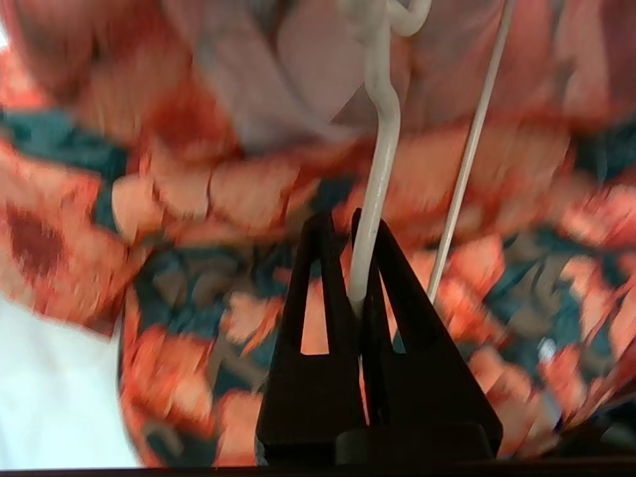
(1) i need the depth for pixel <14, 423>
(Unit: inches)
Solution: 9.6
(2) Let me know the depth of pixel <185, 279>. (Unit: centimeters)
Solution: 26.1
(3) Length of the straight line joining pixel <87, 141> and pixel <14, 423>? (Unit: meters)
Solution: 0.171
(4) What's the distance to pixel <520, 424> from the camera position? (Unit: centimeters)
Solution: 29.0
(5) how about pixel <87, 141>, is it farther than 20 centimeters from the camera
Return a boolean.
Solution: true
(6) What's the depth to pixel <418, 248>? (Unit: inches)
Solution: 11.9
